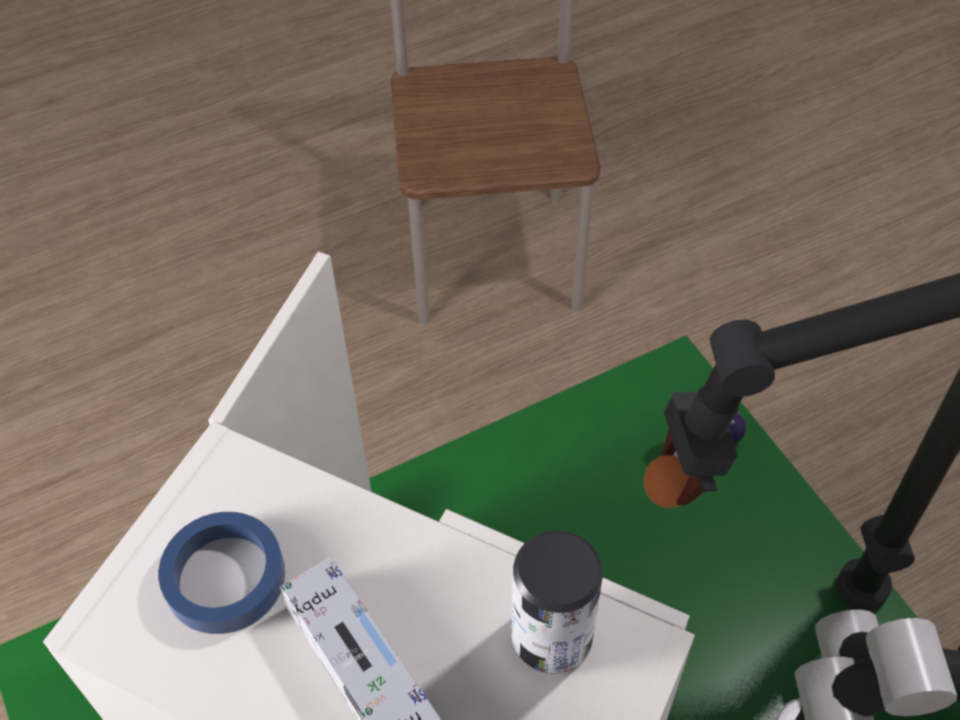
Q1. Compute the norm of the vector from the point at (443, 561) to the can at pixel (555, 600). Use cm. Leave out the unit.
A1. 18

Q2. how far away is the point at (203, 1) from the point at (867, 568)
Use cm. Leave out the unit.
A2. 283

Q3. Tell me how far it is between the point at (164, 686) and the point at (198, 314). Use cm. Leave out the unit.
A3. 203

Q4. Compute the norm of the vector from the point at (429, 139) to the point at (959, 7). Use cm. Leave out the unit.
A4. 198

